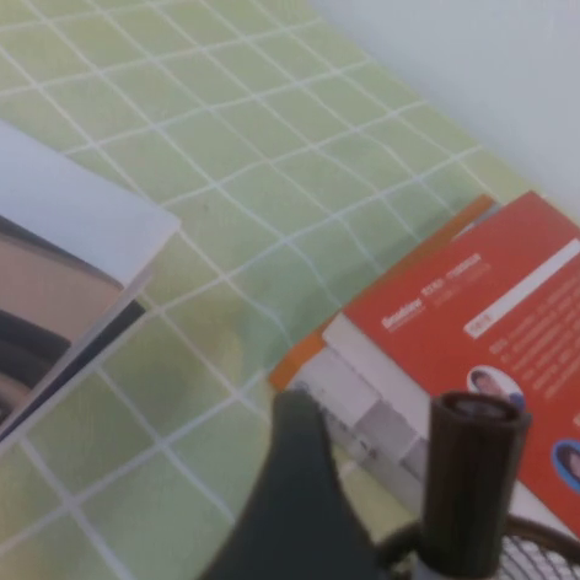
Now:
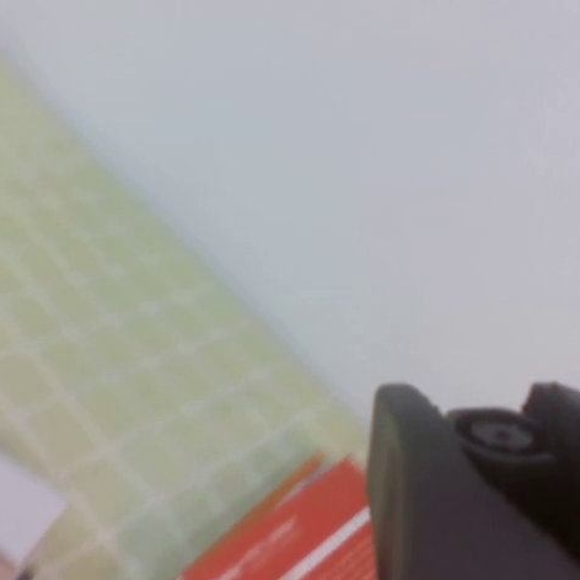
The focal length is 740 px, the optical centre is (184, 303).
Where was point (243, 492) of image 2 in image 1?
[393, 238]
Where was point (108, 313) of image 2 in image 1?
[196, 39]
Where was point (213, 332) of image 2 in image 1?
[328, 66]
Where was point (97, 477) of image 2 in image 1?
[207, 214]
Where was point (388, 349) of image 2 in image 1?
[565, 69]
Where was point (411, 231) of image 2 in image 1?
out of view
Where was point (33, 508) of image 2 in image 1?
[137, 227]
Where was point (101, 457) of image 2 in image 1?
[209, 193]
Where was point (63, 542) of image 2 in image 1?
[174, 283]
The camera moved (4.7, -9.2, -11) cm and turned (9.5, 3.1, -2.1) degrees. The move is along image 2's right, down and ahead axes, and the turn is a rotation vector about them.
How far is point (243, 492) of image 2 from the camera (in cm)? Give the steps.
In image 1: (393, 238)
Lens distortion: small
With the camera's turn undone = (393, 238) rotated by (-9.5, -3.1, 2.1) degrees = (350, 368)
Shift in y = 368 - 492 = -124 px
Pixels from centre = 368 - 303 = 65 px
Depth = (focal length * move down - pixels from centre * move ahead) / shift = (740 * (-9.2) - 65 * (-11)) / (-124) = (-6808 - (-715)) / (-124) = -6093 / (-124) = 49.1 cm
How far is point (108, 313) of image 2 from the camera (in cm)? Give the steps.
In image 1: (196, 39)
Lens distortion: small
With the camera's turn undone = (196, 39) rotated by (-9.5, -3.1, 2.1) degrees = (163, 171)
Shift in y = 171 - 313 = -142 px
Pixels from centre = 171 - 303 = -132 px
Depth = (focal length * move down - pixels from centre * move ahead) / shift = (740 * (-9.2) - (-132) * (-11)) / (-142) = (-6808 - 1452) / (-142) = -8260 / (-142) = 58.2 cm
